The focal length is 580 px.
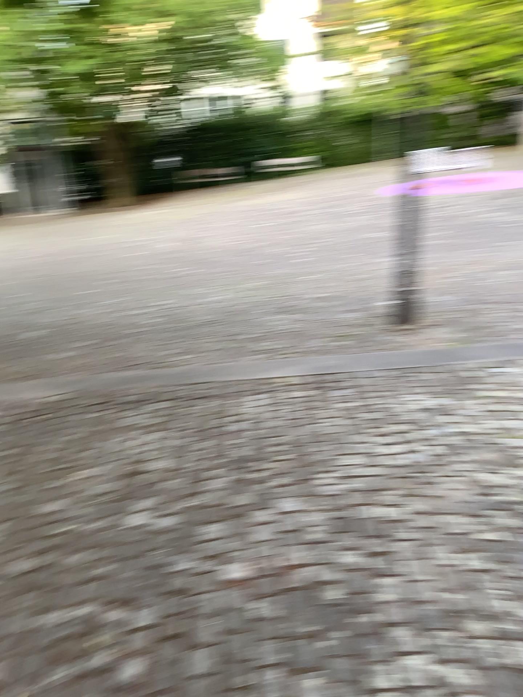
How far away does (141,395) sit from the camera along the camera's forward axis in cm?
384

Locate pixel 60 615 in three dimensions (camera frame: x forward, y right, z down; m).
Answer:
(1.98, -0.69, 0.92)

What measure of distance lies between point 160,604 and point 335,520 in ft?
2.56

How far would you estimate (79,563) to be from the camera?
7.31ft

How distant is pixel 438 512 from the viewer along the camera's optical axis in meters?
2.37

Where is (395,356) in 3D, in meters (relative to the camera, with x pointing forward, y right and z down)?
(4.19, 0.96, 0.07)

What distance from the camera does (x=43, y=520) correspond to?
252cm

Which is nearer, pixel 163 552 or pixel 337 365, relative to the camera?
pixel 163 552

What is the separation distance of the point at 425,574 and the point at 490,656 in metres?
0.37

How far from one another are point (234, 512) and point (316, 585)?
1.90 feet

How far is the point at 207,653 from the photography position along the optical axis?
177 centimetres

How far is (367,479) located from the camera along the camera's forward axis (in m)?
2.66

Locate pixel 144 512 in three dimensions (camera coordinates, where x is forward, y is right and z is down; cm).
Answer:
(254, -52, 72)

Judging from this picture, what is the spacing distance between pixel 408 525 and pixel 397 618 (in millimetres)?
494

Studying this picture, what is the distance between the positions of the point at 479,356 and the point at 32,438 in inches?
115

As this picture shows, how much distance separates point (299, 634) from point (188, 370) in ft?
8.68

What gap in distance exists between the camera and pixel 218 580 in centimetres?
209

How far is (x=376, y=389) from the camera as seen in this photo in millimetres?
3633

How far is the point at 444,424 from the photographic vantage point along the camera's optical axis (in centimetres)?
307
